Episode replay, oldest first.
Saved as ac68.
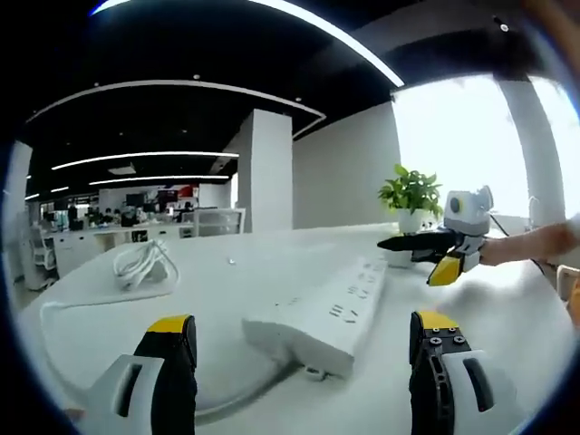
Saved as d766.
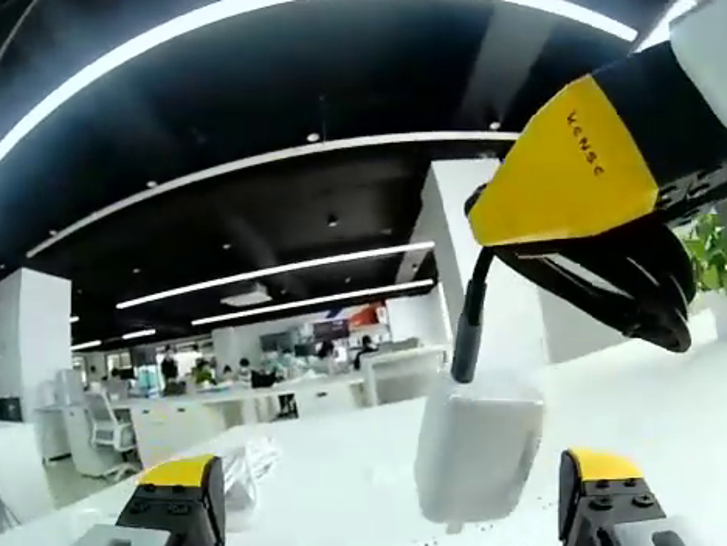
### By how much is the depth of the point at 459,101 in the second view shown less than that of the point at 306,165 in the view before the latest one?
1.36 m

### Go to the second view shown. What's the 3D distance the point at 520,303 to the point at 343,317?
around 3.14 m

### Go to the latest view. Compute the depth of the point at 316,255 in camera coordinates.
around 4.89 m

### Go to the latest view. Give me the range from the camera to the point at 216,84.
around 1.83 m

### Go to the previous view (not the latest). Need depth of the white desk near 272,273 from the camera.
around 0.33 m

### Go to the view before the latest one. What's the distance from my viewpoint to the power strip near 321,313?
around 0.14 m

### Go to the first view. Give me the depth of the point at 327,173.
around 3.24 m

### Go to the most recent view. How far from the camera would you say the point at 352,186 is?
around 3.38 m

